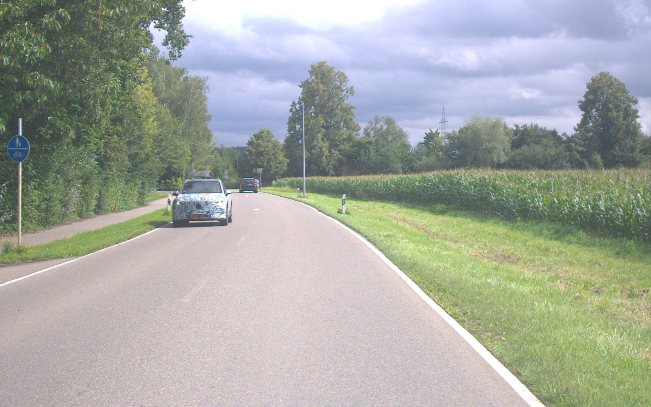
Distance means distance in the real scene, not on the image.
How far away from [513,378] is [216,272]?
10569mm

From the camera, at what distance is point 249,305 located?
47.0 ft

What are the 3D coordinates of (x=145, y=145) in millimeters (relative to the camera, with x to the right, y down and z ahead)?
(-10764, -3268, 70533)

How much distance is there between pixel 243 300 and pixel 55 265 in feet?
27.9

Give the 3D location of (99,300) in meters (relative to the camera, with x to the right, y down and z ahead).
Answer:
(-2.89, 1.30, 15.01)

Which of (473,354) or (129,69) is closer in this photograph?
(473,354)

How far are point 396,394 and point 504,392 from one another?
2.56 feet

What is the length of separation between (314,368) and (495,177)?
141 feet

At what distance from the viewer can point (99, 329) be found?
1193 cm

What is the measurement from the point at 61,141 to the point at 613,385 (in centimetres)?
3307

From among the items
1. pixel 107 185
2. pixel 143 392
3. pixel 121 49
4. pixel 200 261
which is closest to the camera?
pixel 143 392

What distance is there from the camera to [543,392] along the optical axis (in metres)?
8.50

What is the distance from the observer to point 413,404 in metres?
7.95

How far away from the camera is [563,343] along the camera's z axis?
35.8ft

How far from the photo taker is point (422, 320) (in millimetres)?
12832

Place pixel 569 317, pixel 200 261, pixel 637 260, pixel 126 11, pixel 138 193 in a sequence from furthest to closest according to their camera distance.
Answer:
pixel 138 193 > pixel 126 11 > pixel 637 260 > pixel 200 261 > pixel 569 317

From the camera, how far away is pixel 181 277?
18493mm

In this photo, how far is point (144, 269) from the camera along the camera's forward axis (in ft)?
66.1

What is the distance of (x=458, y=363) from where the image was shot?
9.82 metres

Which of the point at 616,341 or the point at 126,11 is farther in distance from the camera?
the point at 126,11

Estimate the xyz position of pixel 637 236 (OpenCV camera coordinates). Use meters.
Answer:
(8.25, 0.98, 30.48)

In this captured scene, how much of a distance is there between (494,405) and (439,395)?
532mm

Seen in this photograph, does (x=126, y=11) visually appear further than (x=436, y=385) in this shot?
Yes
